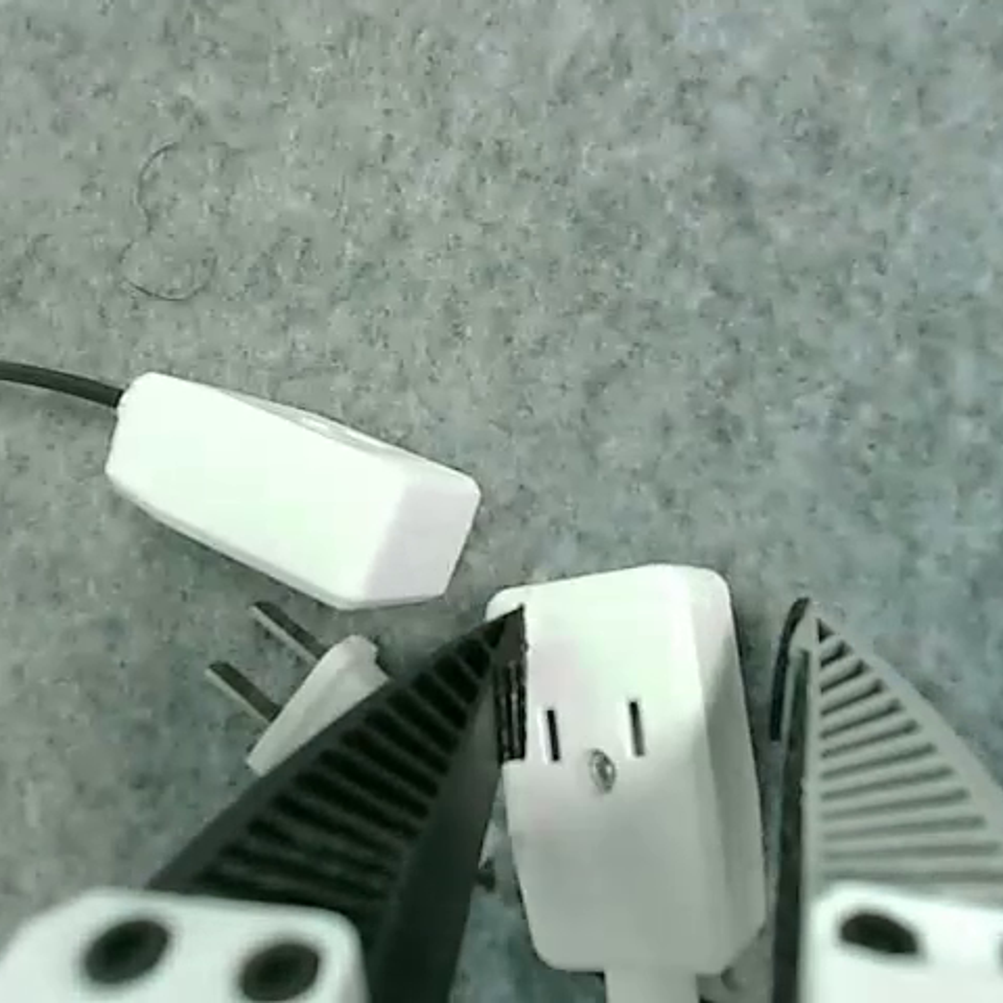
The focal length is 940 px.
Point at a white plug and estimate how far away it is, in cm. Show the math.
Pixel: (345, 517)
Opposite edges: (118, 428), (456, 563)
Size in the image = √((456 - 118)² + (563 - 428)²) = 364 px
Physical size ≈ 5.4 cm
Distance from the camera = focal length · physical size / size in the image = 940 · 5.4 / 364 = 13.9 cm
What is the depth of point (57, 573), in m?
0.17
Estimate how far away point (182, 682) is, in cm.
16.1
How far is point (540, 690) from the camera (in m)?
0.12
